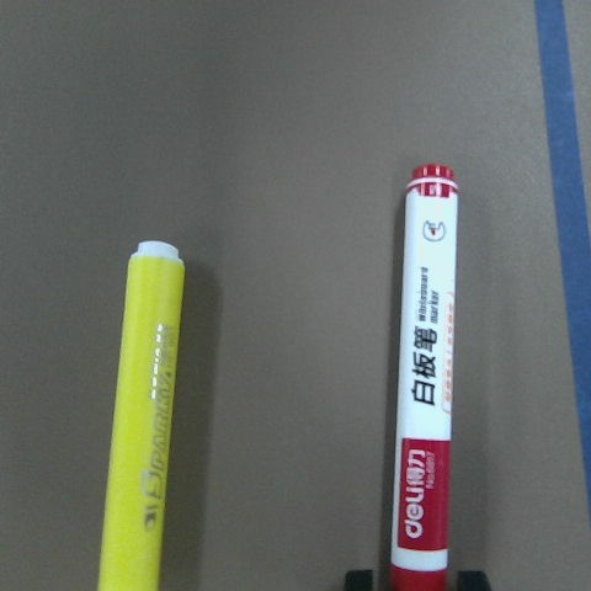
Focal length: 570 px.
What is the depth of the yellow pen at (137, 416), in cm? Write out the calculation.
Real size ≈ 1.5 cm
Edges: (113, 414), (172, 419)
Size in pixels = sqrt((172 - 113)^2 + (419 - 414)^2) = 59 px
Depth = focal length * real size / size in pixels = 570 * 1.5 / 59 = 14.5 cm
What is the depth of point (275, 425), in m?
0.17
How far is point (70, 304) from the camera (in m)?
0.17
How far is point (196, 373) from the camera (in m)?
0.17
